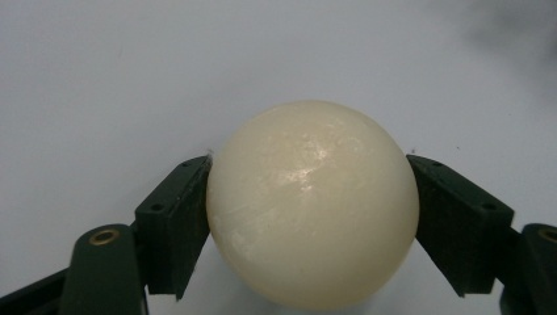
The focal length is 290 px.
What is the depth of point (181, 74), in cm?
18.4
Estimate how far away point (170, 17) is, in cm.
20.8
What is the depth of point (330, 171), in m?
0.076
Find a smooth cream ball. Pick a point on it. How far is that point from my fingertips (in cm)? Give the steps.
Where the fingertips would meet: pixel (302, 176), depth ≈ 11.4 cm
Smooth cream ball: pixel (314, 208), depth ≈ 7.3 cm
Forward = object depth − fingertip depth = 7.3 − 11.4 = -4.1 cm
Right of the fingertips ≈ 0.0 cm
Down from the fingertips ≈ 0.5 cm
Total distance = √(forward² + right² + down²) = √((-4.1)² + 0.0² + 0.5²) = 4.1 cm
